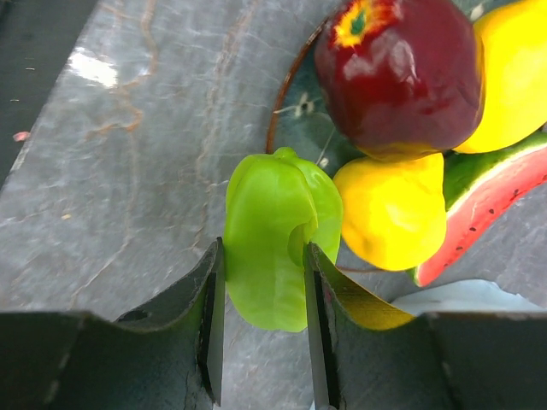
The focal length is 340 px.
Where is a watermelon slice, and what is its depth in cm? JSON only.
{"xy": [483, 184], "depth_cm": 21.9}
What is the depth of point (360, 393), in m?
0.064
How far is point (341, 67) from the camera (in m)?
0.141
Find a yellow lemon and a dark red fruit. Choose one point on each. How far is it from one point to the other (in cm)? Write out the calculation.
Yellow lemon: pixel (511, 30), depth ~ 16.1 cm
Dark red fruit: pixel (399, 61), depth ~ 13.2 cm
Offset in the image plane ~ 7.2 cm
Depth offset = 16.1 - 13.2 = 2.9 cm
Straight-line distance = sqrt(offset in the image plane**2 + depth offset**2) = sqrt(7.2**2 + 2.9**2) = 7.8 cm
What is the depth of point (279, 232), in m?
0.135
